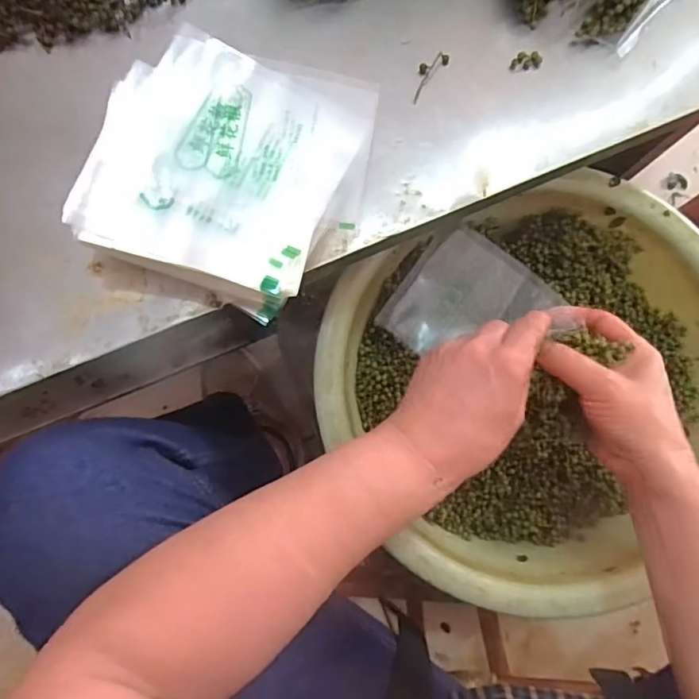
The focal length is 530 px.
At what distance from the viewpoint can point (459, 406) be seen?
328 millimetres

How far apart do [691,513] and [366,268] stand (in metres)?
0.29

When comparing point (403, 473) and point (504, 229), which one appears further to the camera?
point (504, 229)

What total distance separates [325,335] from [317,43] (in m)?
0.22

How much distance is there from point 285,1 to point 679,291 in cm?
43.0

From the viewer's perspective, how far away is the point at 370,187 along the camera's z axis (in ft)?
1.28

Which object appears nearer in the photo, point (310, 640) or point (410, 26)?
point (310, 640)

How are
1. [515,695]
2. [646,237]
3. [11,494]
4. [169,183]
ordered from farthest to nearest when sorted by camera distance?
1. [646,237]
2. [515,695]
3. [169,183]
4. [11,494]

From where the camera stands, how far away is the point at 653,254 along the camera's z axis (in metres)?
0.51

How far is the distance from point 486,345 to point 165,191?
8.93 inches

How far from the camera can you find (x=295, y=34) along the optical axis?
398 millimetres

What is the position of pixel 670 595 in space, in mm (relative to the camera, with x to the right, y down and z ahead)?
(200, 153, 332)

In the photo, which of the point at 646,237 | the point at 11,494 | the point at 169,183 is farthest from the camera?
the point at 646,237

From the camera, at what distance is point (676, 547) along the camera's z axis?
0.33 meters

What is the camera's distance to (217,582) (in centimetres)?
27.8

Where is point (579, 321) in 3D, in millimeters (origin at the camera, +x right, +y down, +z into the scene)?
(173, -21, 400)

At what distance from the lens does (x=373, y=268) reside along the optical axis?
18.34 inches

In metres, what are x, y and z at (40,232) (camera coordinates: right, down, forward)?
(-0.216, -0.082, 0.373)

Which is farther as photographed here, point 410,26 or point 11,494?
point 410,26

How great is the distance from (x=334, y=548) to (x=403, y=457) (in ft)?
0.22

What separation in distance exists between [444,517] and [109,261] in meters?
0.36

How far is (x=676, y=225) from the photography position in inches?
18.54

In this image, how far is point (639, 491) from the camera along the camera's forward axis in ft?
1.14
